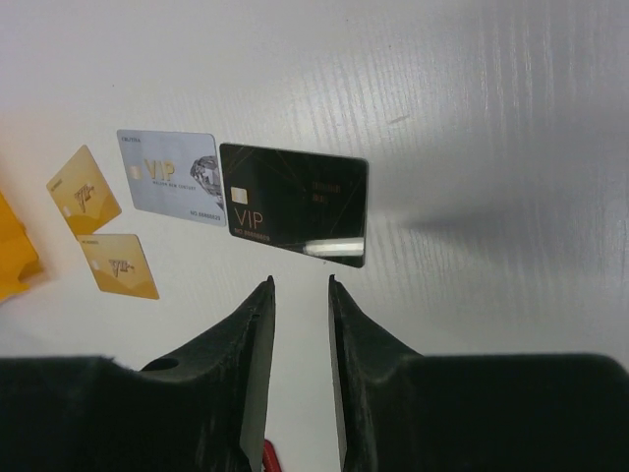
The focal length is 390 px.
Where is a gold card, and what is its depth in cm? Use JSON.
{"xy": [82, 194], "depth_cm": 29.8}
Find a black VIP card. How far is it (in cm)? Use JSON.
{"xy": [300, 202], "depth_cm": 19.3}
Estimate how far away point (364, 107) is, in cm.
15.9
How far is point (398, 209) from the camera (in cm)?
16.8
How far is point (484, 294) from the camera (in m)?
0.16
